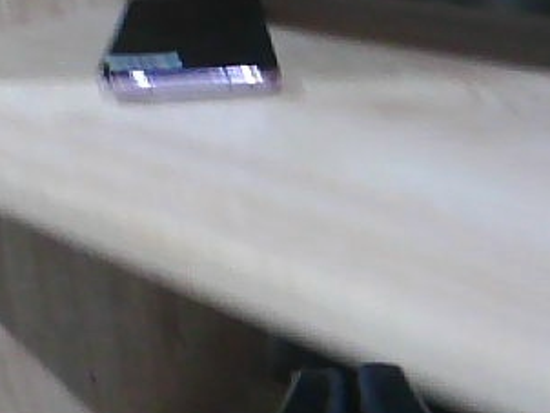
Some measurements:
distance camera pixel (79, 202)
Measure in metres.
0.287 m
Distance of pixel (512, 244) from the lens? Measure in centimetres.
24.7 cm
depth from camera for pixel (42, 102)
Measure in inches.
15.3 in
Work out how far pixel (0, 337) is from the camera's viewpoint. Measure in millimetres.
530 mm
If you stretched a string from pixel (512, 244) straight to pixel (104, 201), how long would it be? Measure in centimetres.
12.7 cm
